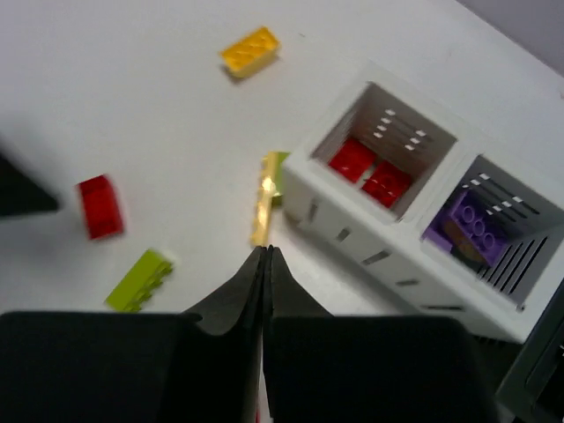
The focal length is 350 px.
Prompt: Which direction should the gripper move sideways to give the lime green lego at 128,297 a wide berth?
Response: right

Prompt: To get the lime green lego at 128,297 over to the white box at 500,300, would it have to go right or left in the image?
Response: right

Prompt: camera-relative depth of the white box at 500,300 versus the lime green lego at 128,297: farther or closer?
Response: closer

